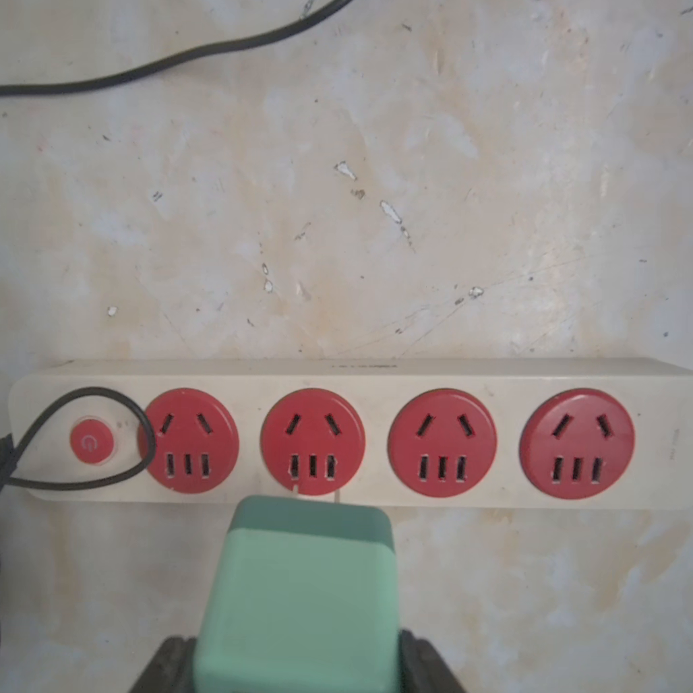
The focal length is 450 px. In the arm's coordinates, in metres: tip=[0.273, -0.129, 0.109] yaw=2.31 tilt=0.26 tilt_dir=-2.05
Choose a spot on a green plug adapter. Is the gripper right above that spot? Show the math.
Green plug adapter: pixel (296, 597)
Going straight down, the gripper lands at: (281, 648)
Offset right in the picture ≈ 0.004 m
Offset up in the picture ≈ 0.013 m
Picture right, in the arm's axes = (cos(yaw), sin(yaw)) = (cos(2.31), sin(2.31)) = (-0.674, 0.739)
Picture up, in the arm's axes = (-sin(yaw), cos(yaw)) = (-0.739, -0.674)
Move = offset right · picture right + offset up · picture up = 0.004 · (-0.674, 0.739) + 0.013 · (-0.739, -0.674) = (-0.012, -0.006) m
Target = tip + move = (0.273, -0.129) + (-0.012, -0.006) = (0.261, -0.135) m
Length of the move = √((-0.012)² + (-0.006)²) = 0.013 m
Lined up (within 0.02 m)? 0.013 < 0.02, so yes
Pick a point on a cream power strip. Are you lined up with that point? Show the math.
Cream power strip: pixel (671, 441)
Going straight down, the gripper lands at: (281, 648)
Offset right in the picture ≈ 0.126 m
Offset up in the picture ≈ 0.021 m
Picture right, in the arm's axes = (cos(yaw), sin(yaw)) = (cos(2.31), sin(2.31)) = (-0.674, 0.739)
Picture up, in the arm's axes = (-sin(yaw), cos(yaw)) = (-0.739, -0.674)
Move = offset right · picture right + offset up · picture up = 0.126 · (-0.674, 0.739) + 0.021 · (-0.739, -0.674) = (-0.100, 0.079) m
Target = tip + move = (0.273, -0.129) + (-0.100, 0.079) = (0.173, -0.050) m
Length of the move = √((-0.100)² + 0.079²) = 0.127 m
Lined up (within 0.02 m)? 0.127 ≥ 0.02, so no
